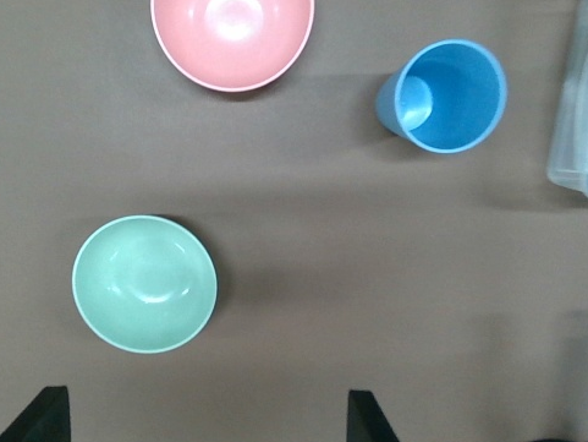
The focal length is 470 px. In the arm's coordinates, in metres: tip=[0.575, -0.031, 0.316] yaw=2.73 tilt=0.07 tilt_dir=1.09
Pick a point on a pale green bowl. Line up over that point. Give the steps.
Pale green bowl: pixel (144, 284)
Going straight down, the gripper lands at: (231, 225)
Gap right in the image ≈ -0.091 m
Gap up in the image ≈ -0.061 m
Image right, in the arm's axes = (cos(yaw), sin(yaw)) = (cos(2.73), sin(2.73)) = (-0.916, 0.400)
Image up, in the arm's axes = (-sin(yaw), cos(yaw)) = (-0.400, -0.916)
Move = gap right × image right + gap up × image up = -0.091 × (-0.916, 0.400) + (-0.061) × (-0.400, -0.916) = (0.108, 0.019) m
Target = tip + move = (0.575, -0.031) + (0.108, 0.019) = (0.683, -0.012) m
Length of the move = √(0.108² + 0.019²) = 0.110 m
Lined up already (within 0.02 m)? 0.110 ≥ 0.02, so no
